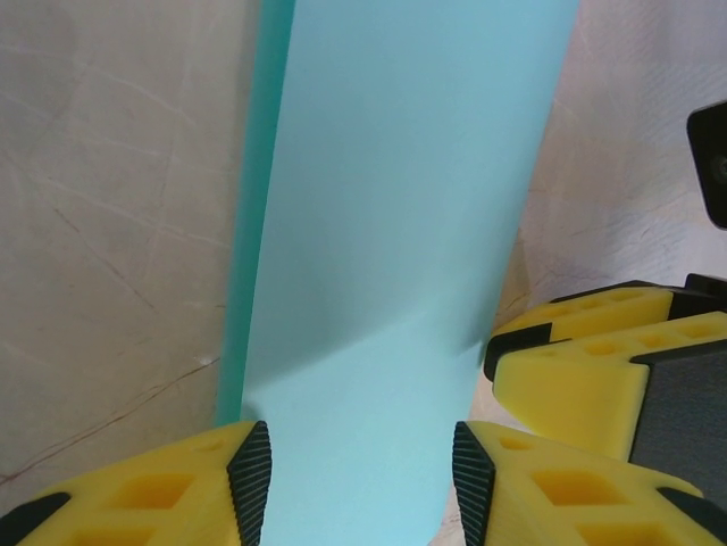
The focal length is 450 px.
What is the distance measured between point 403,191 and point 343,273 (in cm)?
2.5

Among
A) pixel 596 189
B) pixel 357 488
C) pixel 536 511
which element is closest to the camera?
pixel 536 511

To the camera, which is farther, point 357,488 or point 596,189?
point 596,189

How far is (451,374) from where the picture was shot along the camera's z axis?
0.146 metres

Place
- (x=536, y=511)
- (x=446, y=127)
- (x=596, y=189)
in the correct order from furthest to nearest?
(x=596, y=189) → (x=446, y=127) → (x=536, y=511)

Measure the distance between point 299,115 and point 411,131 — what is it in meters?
0.030

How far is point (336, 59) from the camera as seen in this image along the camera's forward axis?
8.6 centimetres

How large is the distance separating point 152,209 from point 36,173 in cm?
1.6

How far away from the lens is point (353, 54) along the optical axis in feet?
0.287

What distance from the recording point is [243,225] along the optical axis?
0.085 meters

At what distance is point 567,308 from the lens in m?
0.159

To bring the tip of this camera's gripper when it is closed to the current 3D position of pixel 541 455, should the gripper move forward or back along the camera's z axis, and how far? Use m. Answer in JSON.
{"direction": "back", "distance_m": 0.021}

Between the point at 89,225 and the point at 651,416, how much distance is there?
0.408 ft

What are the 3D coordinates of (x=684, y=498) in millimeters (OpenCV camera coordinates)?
(44, 30, 60)

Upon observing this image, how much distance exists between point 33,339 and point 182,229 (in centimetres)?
2.8

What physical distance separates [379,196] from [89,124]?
0.059 m

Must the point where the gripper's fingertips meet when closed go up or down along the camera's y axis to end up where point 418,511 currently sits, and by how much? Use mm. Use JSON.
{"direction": "down", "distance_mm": 50}

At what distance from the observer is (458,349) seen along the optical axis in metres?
0.144

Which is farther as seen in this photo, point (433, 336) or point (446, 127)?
point (433, 336)

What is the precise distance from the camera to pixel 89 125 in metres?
0.064

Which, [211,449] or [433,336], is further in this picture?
[433,336]

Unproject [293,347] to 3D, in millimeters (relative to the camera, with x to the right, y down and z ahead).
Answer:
(-14, 16, 100)

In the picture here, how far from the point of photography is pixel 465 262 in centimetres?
13.1

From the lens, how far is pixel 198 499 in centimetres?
6.1

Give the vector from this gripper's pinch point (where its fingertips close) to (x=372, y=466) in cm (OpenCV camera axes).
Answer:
(0.4, 2.3, 4.1)

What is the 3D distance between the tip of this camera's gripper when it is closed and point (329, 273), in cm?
3.7

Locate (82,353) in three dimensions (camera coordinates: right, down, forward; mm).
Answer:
(-46, 13, 73)
